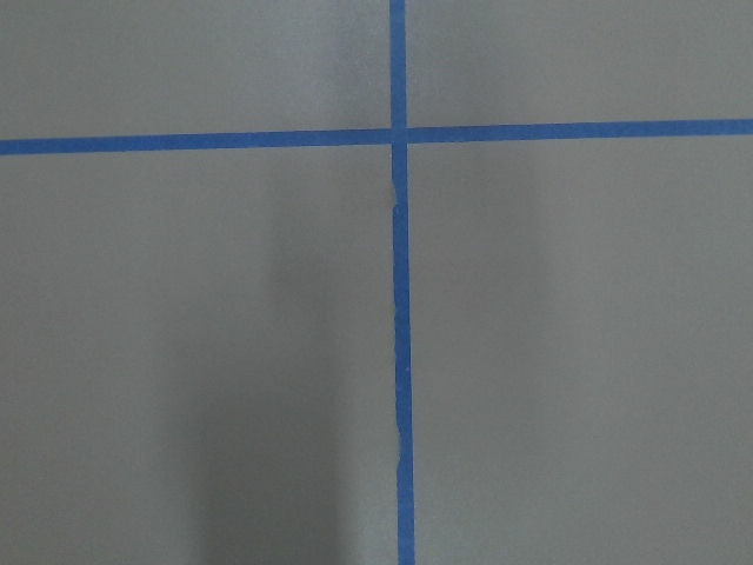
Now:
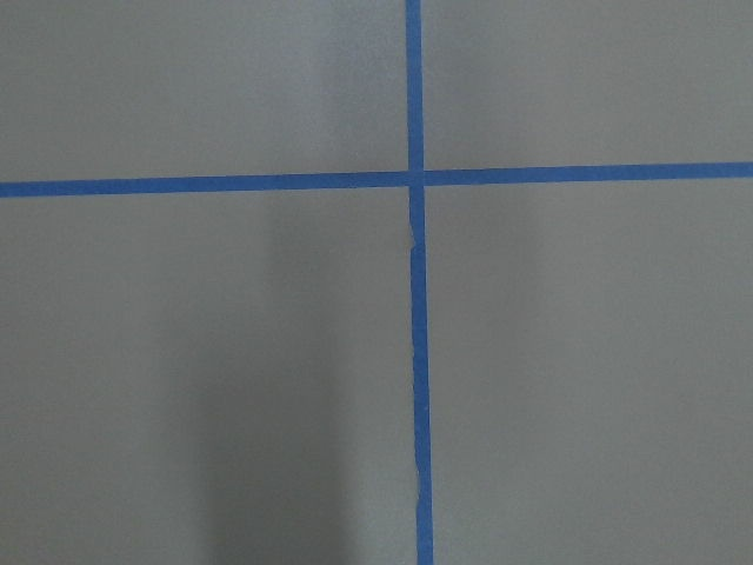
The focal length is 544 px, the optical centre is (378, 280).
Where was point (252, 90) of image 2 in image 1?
[232, 45]
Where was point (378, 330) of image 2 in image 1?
[359, 290]
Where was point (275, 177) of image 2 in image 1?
[255, 134]
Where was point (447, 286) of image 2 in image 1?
[430, 246]
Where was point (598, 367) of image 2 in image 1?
[584, 329]
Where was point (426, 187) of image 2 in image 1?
[409, 145]
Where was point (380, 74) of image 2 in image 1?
[363, 30]
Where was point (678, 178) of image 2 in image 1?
[668, 135]
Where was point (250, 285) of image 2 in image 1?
[228, 244]
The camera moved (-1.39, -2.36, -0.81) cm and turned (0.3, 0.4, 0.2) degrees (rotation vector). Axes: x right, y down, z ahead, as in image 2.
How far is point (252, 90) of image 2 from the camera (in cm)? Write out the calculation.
Same point in image 1: (232, 45)
Lens distortion: small
Without the rotation = (232, 45) rotated by (-0.3, -0.4, -0.2) degrees = (227, 48)
Disparity in y = 48 - 90 = -42 px
Pixels from centre = 48 - 280 = -232 px
Depth = (focal length × move down - pixels from centre × move ahead) / disparity = (544 × (-2.36) - (-232) × (-0.81)) / (-42) = (-1283.84 - 187.92) / (-42) = -1471.76 / (-42) = 35.0 cm
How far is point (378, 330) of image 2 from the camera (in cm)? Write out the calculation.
Same point in image 1: (359, 290)
Lens distortion: small
Without the rotation = (359, 290) rotated by (-0.3, -0.4, -0.2) degrees = (355, 293)
Disparity in y = 293 - 330 = -37 px
Pixels from centre = 293 - 280 = 13 px
Depth = (focal length × move down - pixels from centre × move ahead) / disparity = (544 × (-2.36) - 13 × (-0.81)) / (-37) = (-1283.84 - (-10.53)) / (-37) = -1273.31 / (-37) = 34.4 cm
